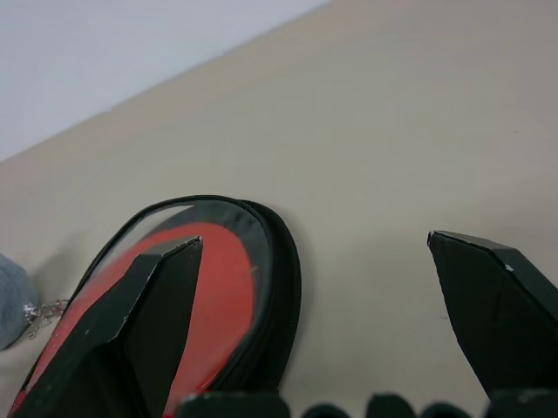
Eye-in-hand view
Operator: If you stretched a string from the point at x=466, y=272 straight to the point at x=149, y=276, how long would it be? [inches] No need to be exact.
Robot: 3 inches
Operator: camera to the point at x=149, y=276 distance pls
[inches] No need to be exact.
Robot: 3 inches
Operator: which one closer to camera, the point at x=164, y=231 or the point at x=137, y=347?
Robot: The point at x=137, y=347
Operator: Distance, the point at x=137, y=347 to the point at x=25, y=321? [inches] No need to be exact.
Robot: 11 inches
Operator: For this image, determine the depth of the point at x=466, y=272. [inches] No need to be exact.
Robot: 3 inches
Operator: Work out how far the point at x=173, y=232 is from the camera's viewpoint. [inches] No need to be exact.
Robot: 9 inches
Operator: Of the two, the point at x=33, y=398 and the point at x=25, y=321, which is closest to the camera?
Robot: The point at x=33, y=398
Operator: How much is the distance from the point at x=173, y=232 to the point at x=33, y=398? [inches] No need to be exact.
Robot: 7 inches
